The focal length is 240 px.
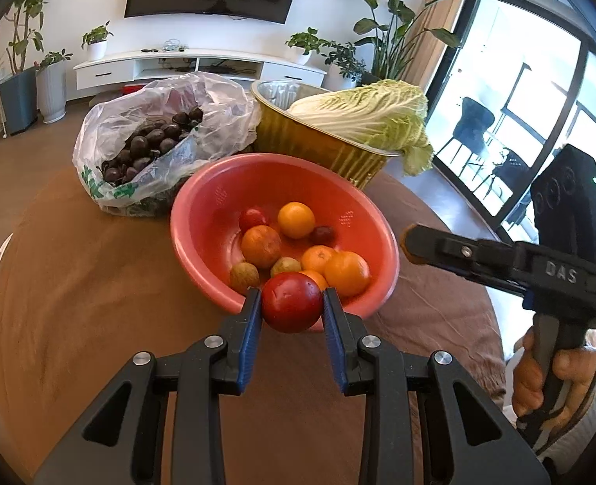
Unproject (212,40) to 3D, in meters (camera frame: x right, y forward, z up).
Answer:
(-0.690, 1.358, 1.643)

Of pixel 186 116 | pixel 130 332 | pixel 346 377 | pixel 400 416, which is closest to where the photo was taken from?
pixel 400 416

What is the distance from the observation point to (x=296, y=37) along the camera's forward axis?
4.604 feet

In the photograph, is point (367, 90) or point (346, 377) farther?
point (367, 90)

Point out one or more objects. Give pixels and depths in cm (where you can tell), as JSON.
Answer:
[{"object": "red fruit", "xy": [291, 307], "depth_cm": 10.6}, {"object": "red bowl", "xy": [205, 203], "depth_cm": 20.0}, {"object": "gold foil basin", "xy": [299, 140], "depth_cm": 26.3}, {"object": "brown cloth", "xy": [84, 281]}, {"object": "napa cabbage", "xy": [370, 109], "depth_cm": 26.0}]

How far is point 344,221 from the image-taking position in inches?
10.27

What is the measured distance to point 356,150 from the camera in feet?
0.859

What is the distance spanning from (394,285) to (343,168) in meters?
0.166

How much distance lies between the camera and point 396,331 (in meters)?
0.219

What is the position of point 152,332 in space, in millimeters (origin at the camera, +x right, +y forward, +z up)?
(-112, 153, -70)

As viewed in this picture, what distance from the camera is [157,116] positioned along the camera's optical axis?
287mm

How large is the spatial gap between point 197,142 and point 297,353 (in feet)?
0.715

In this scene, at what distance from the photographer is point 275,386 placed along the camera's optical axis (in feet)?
0.515

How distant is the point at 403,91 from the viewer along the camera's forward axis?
10.27 inches

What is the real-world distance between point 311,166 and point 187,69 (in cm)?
195.2

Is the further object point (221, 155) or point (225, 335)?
point (221, 155)

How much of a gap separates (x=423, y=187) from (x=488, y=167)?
1038mm

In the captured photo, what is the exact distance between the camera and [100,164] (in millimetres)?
182
